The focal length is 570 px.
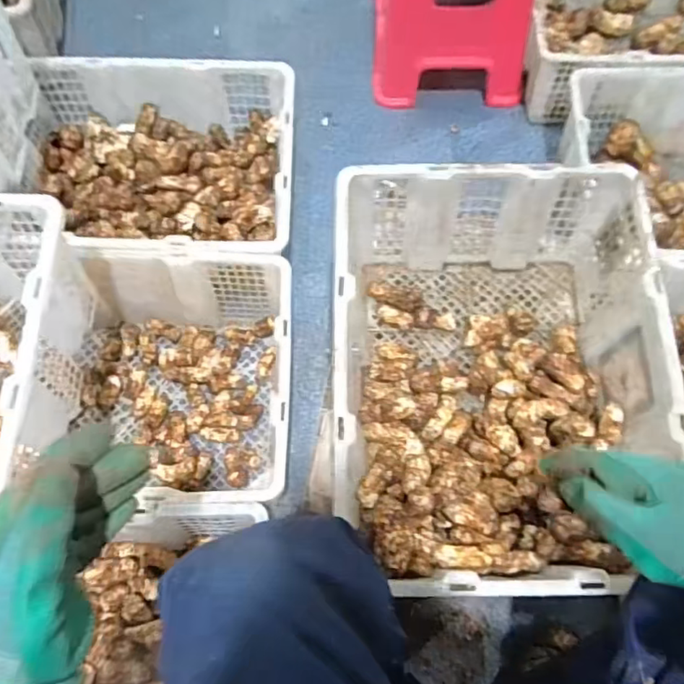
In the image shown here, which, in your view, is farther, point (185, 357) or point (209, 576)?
point (185, 357)

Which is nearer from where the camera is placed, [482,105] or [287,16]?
[482,105]

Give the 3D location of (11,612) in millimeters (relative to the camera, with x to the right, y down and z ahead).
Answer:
(-158, 132, 269)

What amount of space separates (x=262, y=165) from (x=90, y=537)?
0.739 meters

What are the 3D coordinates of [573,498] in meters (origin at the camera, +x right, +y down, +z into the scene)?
(0.162, 0.111, 0.382)

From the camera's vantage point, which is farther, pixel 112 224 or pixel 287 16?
pixel 287 16

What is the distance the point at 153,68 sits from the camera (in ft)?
3.288

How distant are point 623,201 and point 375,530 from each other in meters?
0.480

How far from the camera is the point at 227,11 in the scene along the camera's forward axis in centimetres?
124.4

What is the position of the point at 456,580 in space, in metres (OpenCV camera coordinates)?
(0.105, 0.219, 0.494)

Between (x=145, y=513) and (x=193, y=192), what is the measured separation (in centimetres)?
53.2

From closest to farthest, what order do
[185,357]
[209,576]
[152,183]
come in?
1. [209,576]
2. [185,357]
3. [152,183]

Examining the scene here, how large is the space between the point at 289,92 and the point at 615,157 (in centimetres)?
55.7

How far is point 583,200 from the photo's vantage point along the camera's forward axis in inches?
28.91

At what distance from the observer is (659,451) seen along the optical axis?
1.852 ft

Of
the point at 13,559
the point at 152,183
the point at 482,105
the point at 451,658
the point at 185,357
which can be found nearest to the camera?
the point at 13,559

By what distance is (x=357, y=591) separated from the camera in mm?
406

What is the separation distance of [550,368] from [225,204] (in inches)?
22.98

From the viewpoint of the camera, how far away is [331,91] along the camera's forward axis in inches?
45.25

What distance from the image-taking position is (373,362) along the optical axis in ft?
2.425

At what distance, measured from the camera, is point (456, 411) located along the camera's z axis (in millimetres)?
708

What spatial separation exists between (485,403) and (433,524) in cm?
17.7

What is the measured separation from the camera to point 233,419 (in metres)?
0.879
